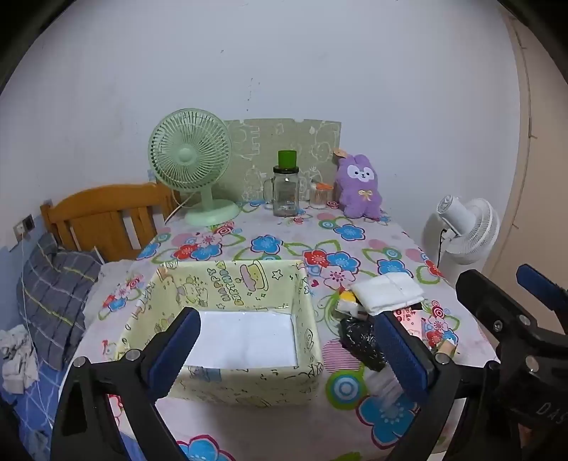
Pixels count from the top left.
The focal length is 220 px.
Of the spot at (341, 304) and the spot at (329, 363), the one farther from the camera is the spot at (341, 304).
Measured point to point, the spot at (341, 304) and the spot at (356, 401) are 13.8 centimeters apart.
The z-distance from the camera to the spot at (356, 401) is 20.3 centimeters.
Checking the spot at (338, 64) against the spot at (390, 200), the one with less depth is the spot at (338, 64).
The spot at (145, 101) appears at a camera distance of 51.5 centimeters.
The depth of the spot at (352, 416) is 18.6 centimeters.
